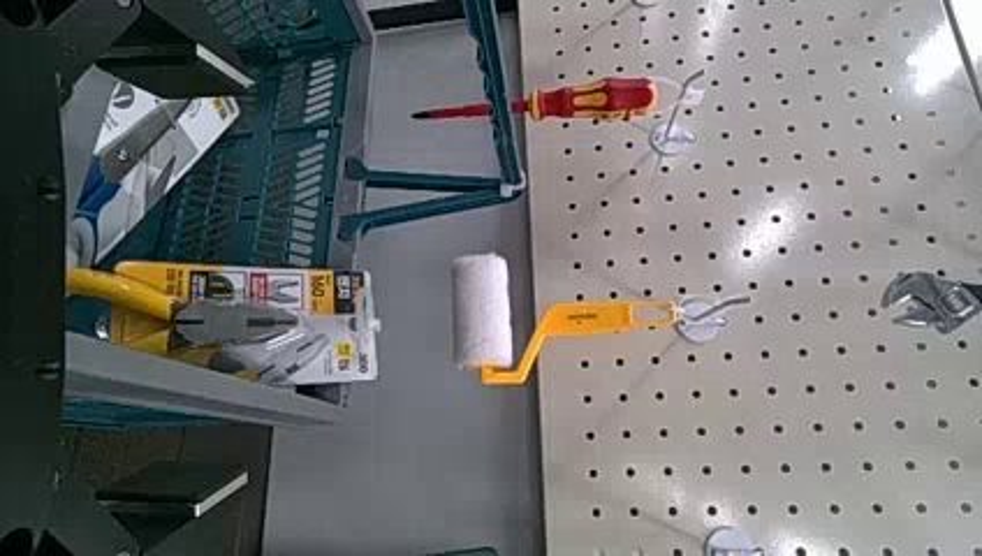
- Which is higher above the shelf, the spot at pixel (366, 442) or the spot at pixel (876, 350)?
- The spot at pixel (876, 350).
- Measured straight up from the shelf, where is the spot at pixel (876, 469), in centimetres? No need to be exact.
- About 3 centimeters.
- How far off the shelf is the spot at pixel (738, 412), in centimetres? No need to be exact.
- About 3 centimeters.
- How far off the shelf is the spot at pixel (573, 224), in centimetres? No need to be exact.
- About 3 centimeters.
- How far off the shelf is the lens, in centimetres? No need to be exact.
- About 46 centimeters.
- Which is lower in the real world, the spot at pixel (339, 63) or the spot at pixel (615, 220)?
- The spot at pixel (615, 220).
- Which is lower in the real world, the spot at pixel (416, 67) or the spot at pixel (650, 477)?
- The spot at pixel (416, 67).
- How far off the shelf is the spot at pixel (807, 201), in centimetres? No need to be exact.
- About 3 centimeters.
